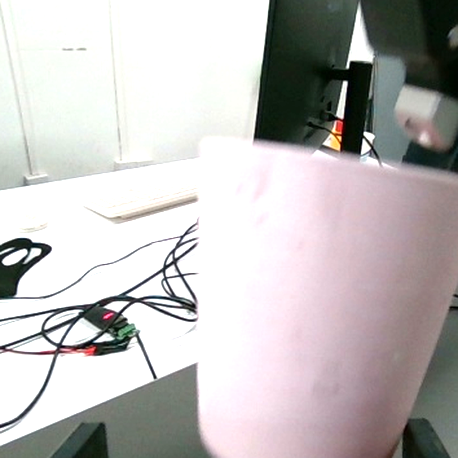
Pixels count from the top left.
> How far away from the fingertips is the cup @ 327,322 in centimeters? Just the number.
7.9
